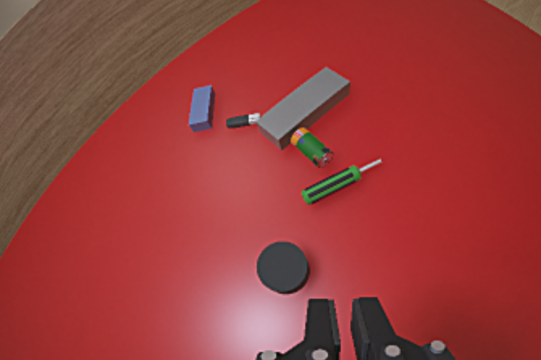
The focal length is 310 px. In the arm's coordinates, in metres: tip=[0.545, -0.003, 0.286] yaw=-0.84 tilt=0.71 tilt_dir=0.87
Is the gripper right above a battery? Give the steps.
Battery: at (312, 147)
Going straight down, the gripper lands at: (340, 319)
Error right in the image ≈ -0.025 m
Error up in the image ≈ 0.196 m
Image right, in the arm's axes = (cos(yaw), sin(yaw)) = (cos(-0.84), sin(-0.84)) = (0.667, -0.745)
Image up, in the arm's axes = (-sin(yaw), cos(yaw)) = (0.745, 0.667)
Move = error right × image right + error up × image up = -0.025 × (0.667, -0.745) + 0.196 × (0.745, 0.667) = (0.129, 0.149) m
Target = tip + move = (0.545, -0.003) + (0.129, 0.149) = (0.674, 0.146) m
Distance to move = √(0.129² + 0.149²) = 0.197 m
Lined up (within 0.02 m)? 0.197 ≥ 0.02, so no
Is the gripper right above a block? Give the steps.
Block: at (304, 107)
Going straight down, the gripper lands at: (340, 319)
Error right in the image ≈ -0.034 m
Error up in the image ≈ 0.257 m
Image right, in the arm's axes = (cos(yaw), sin(yaw)) = (cos(-0.84), sin(-0.84)) = (0.667, -0.745)
Image up, in the arm's axes = (-sin(yaw), cos(yaw)) = (0.745, 0.667)
Move = error right × image right + error up × image up = -0.034 × (0.667, -0.745) + 0.257 × (0.745, 0.667) = (0.169, 0.197) m
Target = tip + move = (0.545, -0.003) + (0.169, 0.197) = (0.714, 0.194) m
Distance to move = √(0.169² + 0.197²) = 0.260 m
Lined up (within 0.02 m)? 0.260 ≥ 0.02, so no
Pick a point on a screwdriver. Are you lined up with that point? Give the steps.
Screwdriver: at (335, 183)
Going straight down, the gripper lands at: (340, 319)
Error right in the image ≈ 0.000 m
Error up in the image ≈ 0.149 m
Image right, in the arm's axes = (cos(yaw), sin(yaw)) = (cos(-0.84), sin(-0.84)) = (0.667, -0.745)
Image up, in the arm's axes = (-sin(yaw), cos(yaw)) = (0.745, 0.667)
Move = error right × image right + error up × image up = 0.000 × (0.667, -0.745) + 0.149 × (0.745, 0.667) = (0.111, 0.099) m
Target = tip + move = (0.545, -0.003) + (0.111, 0.099) = (0.656, 0.096) m
Distance to move = √(0.111² + 0.099²) = 0.149 m
Lined up (within 0.02 m)? 0.149 ≥ 0.02, so no
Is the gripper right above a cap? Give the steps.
Cap: at (283, 267)
Going straight down, the gripper lands at: (340, 319)
Error right in the image ≈ -0.057 m
Error up in the image ≈ 0.054 m
Image right, in the arm's axes = (cos(yaw), sin(yaw)) = (cos(-0.84), sin(-0.84)) = (0.667, -0.745)
Image up, in the arm's axes = (-sin(yaw), cos(yaw)) = (0.745, 0.667)
Move = error right × image right + error up × image up = -0.057 × (0.667, -0.745) + 0.054 × (0.745, 0.667) = (0.002, 0.078) m
Target = tip + move = (0.545, -0.003) + (0.002, 0.078) = (0.547, 0.075) m
Distance to move = √(0.002² + 0.078²) = 0.078 m
Lined up (within 0.02 m)? 0.078 ≥ 0.02, so no
